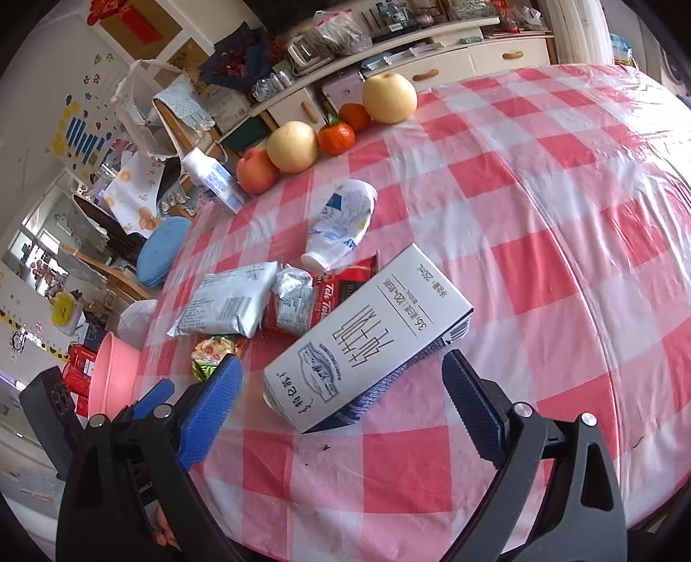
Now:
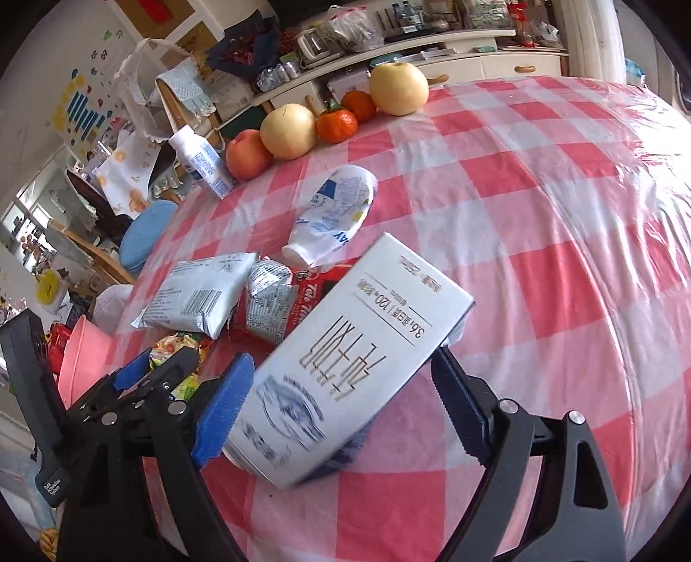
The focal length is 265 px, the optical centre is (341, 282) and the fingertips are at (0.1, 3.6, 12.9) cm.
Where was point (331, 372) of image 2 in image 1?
[353, 346]
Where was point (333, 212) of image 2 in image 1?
[341, 222]
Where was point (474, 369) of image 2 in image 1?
[466, 348]
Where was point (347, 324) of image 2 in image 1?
[371, 311]
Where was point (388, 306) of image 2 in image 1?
[403, 302]
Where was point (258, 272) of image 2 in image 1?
[283, 278]
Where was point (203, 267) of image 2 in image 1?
[231, 278]
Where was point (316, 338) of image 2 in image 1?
[346, 320]
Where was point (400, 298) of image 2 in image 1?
[413, 298]
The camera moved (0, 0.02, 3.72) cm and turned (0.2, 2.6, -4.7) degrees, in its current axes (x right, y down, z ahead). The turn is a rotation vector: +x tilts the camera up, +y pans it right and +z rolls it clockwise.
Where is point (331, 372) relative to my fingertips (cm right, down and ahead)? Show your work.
In image 1: (353, 346)
Lens distortion: too large to triangulate
Estimated depth ~ 11.0 cm
Right of the camera ~ -0.4 cm
Down from the camera ~ 3.9 cm
From the fingertips = (right, down, depth) - fingertips = (-0.4, 3.9, 11.0) - (0.1, 3.6, 12.9) = (-0.5, 0.3, -1.9) cm
Between the fingers? yes
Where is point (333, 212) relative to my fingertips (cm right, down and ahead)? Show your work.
In image 1: (341, 222)
Lens distortion: small
With the camera's turn undone = (341, 222) rotated by (-0.2, -2.6, 4.7) degrees = (334, 223)
Disparity in y = 223 - 212 = 11 px
Pixels from centre = 223 - 282 = -59 px
Depth = (focal length * move down - pixels from centre * move ahead) / disparity = (265 * 0.02 - (-59) * 3.72) / 11 = (5.3 - (-219.48)) / 11 = 224.78 / 11 = 20.4 cm
Right of the camera = (x - centre x) * depth / focal length = (333 - 341) * 20.4 / 265 = -0.6 cm
Down from the camera = (y - centre y) * depth / focal length = (212 - 282) * 20.4 / 265 = -5.4 cm
From the fingertips = (right, down, depth) - fingertips = (-0.6, -5.4, 20.4) - (0.1, 3.6, 12.9) = (-0.7, -9.0, 7.5) cm
Between the fingers? no
